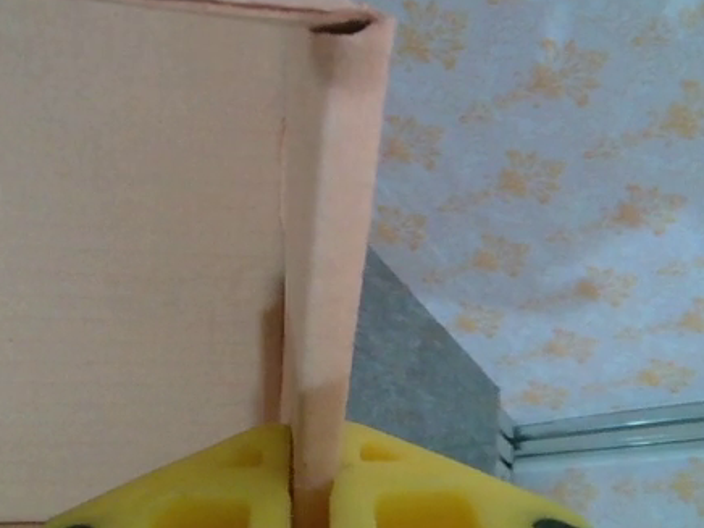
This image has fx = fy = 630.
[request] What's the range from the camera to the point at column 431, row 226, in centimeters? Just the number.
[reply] 56.1
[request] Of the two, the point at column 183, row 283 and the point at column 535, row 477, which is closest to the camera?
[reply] point at column 183, row 283
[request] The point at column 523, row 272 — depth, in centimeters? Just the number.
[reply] 58.2
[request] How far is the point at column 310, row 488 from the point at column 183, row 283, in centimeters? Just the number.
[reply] 8.3
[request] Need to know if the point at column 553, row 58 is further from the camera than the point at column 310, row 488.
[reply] Yes.
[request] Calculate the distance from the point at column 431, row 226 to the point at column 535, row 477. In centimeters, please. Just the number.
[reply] 35.7
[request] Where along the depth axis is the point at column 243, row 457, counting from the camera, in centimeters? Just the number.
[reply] 8.1
